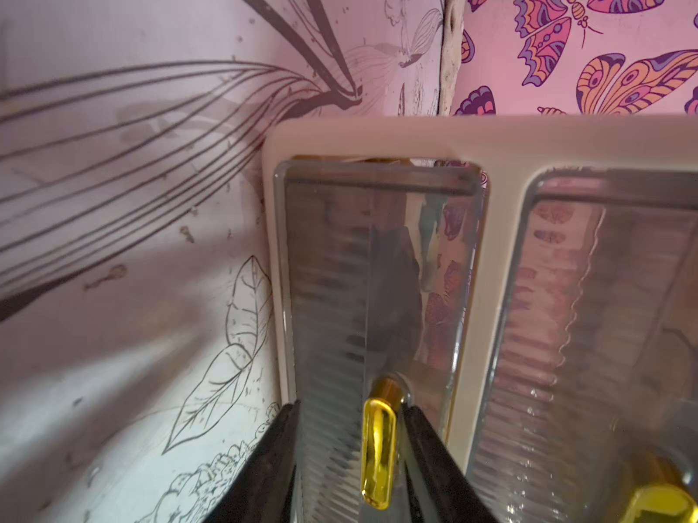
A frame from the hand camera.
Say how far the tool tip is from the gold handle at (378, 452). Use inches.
0.9
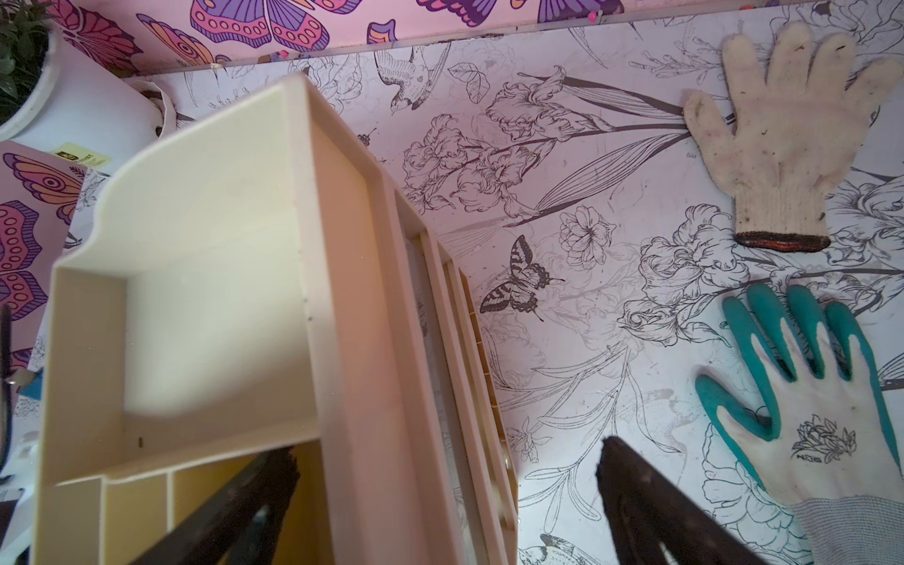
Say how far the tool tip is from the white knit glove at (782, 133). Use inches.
16.7
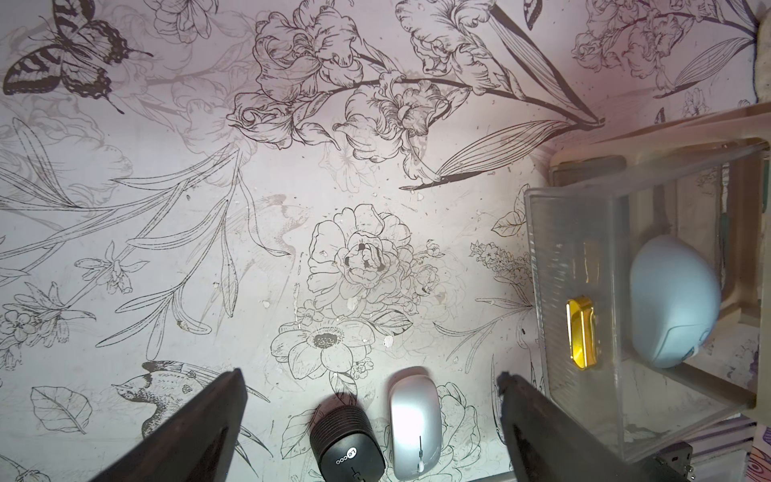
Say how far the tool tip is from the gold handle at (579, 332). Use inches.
6.6
